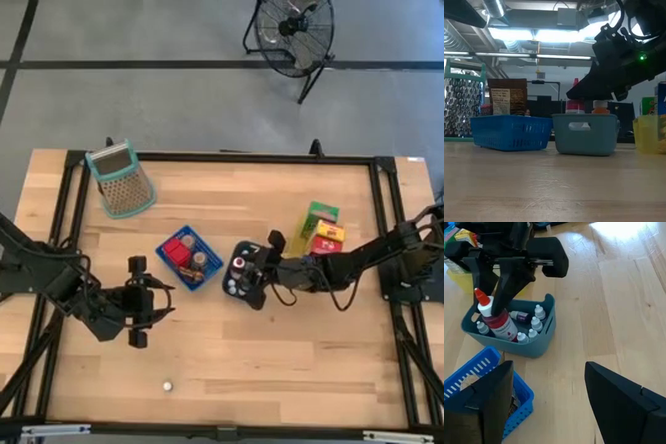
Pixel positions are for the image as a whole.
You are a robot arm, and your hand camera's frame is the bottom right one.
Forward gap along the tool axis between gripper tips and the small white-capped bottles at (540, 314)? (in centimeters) The small white-capped bottles at (540, 314): 22.8 cm.
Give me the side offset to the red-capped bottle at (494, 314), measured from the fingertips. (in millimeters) That's 59 mm to the left.
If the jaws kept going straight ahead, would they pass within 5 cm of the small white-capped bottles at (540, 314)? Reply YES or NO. YES
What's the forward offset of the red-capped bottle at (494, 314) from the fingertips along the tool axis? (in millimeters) Estimated 169 mm.
